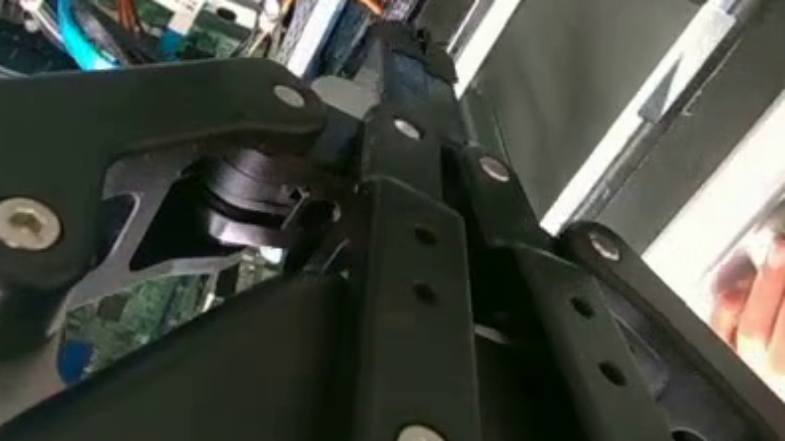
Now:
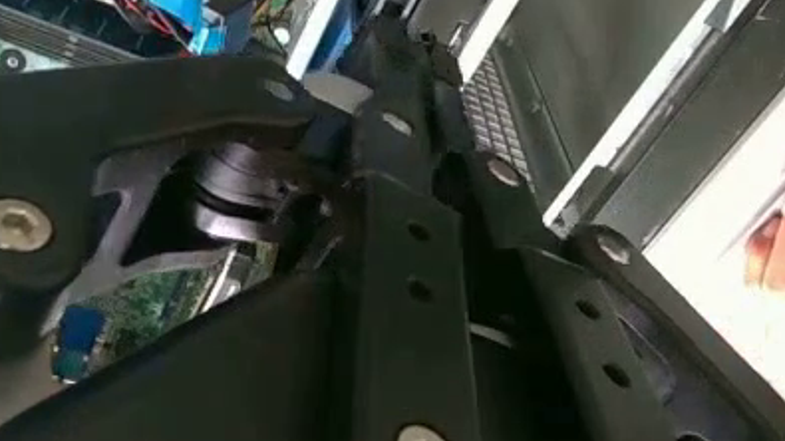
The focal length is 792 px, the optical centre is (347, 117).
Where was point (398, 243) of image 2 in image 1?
on the gripper
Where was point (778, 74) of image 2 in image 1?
[705, 163]
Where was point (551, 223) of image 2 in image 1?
hidden
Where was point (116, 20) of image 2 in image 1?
hidden
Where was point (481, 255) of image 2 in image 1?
on the gripper
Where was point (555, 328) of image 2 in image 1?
on the gripper
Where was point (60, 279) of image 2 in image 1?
on the gripper
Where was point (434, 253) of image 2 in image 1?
on the gripper
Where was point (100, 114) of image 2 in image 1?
on the gripper
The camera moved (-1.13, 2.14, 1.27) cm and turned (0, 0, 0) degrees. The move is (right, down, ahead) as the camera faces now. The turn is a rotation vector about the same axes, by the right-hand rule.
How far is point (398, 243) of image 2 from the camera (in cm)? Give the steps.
Match in image 1: it moves with the camera, so can't triangulate
Depth ≈ 8.8 cm
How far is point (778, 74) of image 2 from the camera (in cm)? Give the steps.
Match in image 1: (705, 163)
Lens distortion: small
Without the rotation = (705, 163) rotated by (0, 0, 0) degrees = (705, 163)
Shift in y = 163 − 74 = 89 px
Pixels from centre = 163 − 117 = 46 px
Depth = (focal length × move down − pixels from centre × move ahead) ÷ shift = (792 × 2.14 − 46 × 1.27) ÷ 89 = (1694.88 − 58.42) ÷ 89 = 1636.46 ÷ 89 = 18.4 cm
